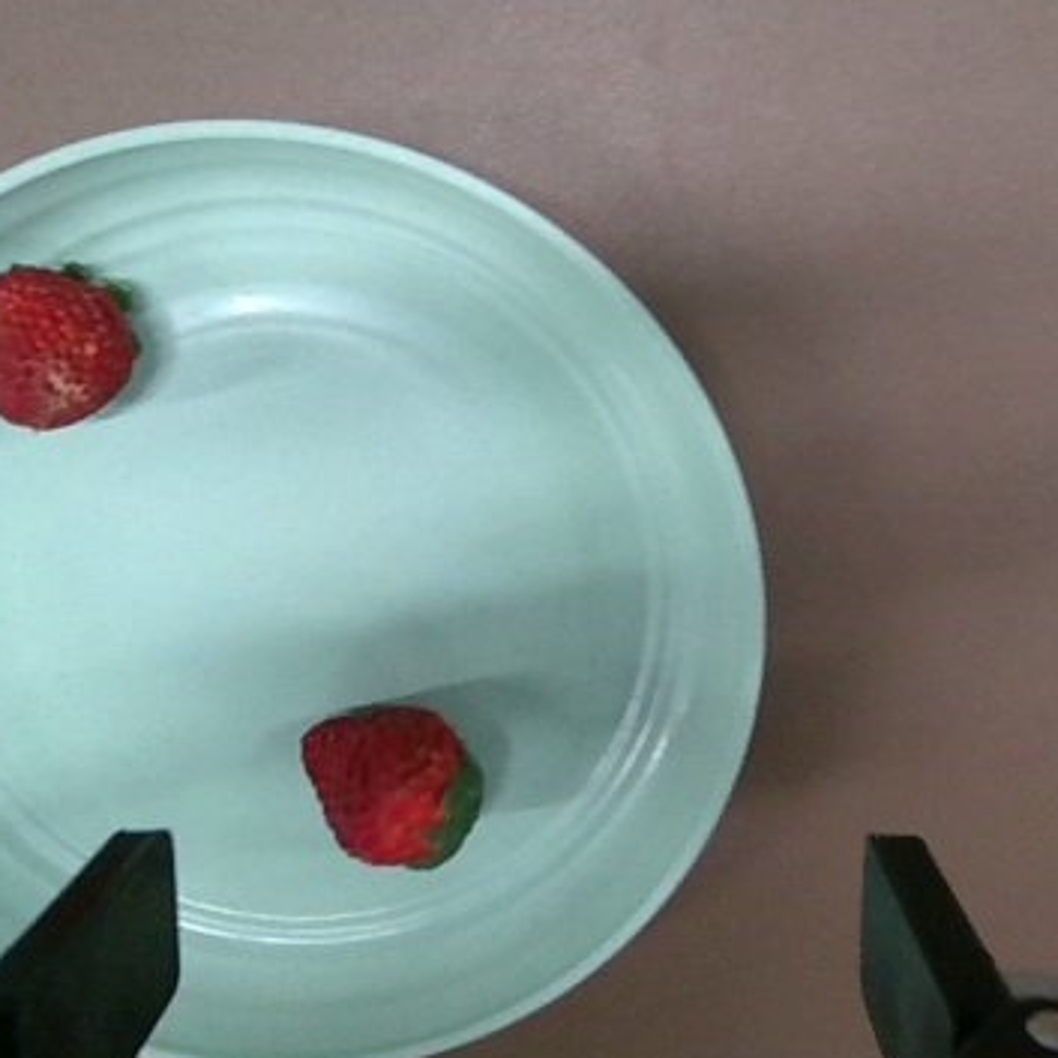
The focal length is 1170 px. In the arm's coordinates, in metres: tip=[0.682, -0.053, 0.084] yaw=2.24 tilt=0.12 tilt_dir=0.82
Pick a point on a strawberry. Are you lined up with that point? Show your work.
Strawberry: at (397, 783)
Going straight down, the gripper lands at: (540, 633)
Offset right in the image ≈ -0.029 m
Offset up in the image ≈ -0.024 m
Image right, in the arm's axes = (cos(yaw), sin(yaw)) = (cos(2.24), sin(2.24)) = (-0.620, 0.784)
Image up, in the arm's axes = (-sin(yaw), cos(yaw)) = (-0.784, -0.620)
Move = offset right * image right + offset up * image up = -0.029 * (-0.620, 0.784) + (-0.024) * (-0.784, -0.620) = (0.037, -0.008) m
Target = tip + move = (0.682, -0.053) + (0.037, -0.008) = (0.719, -0.061) m
Distance to move = sqrt(0.037^2 + (-0.008)^2) = 0.038 m
Lined up (within 0.02 m)? 0.038 >= 0.02, so no
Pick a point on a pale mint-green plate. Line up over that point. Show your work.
Pale mint-green plate: at (412, 460)
Going straight down, the gripper lands at: (540, 633)
Offset right in the image ≈ -0.025 m
Offset up in the image ≈ 0.038 m
Image right, in the arm's axes = (cos(yaw), sin(yaw)) = (cos(2.24), sin(2.24)) = (-0.620, 0.784)
Image up, in the arm's axes = (-sin(yaw), cos(yaw)) = (-0.784, -0.620)
Move = offset right * image right + offset up * image up = -0.025 * (-0.620, 0.784) + 0.038 * (-0.784, -0.620) = (-0.014, -0.043) m
Target = tip + move = (0.682, -0.053) + (-0.014, -0.043) = (0.668, -0.096) m
Distance to move = sqrt((-0.014)^2 + (-0.043)^2) = 0.045 m
Lined up to begin with (within 0.02 m)? 0.045 >= 0.02, so no
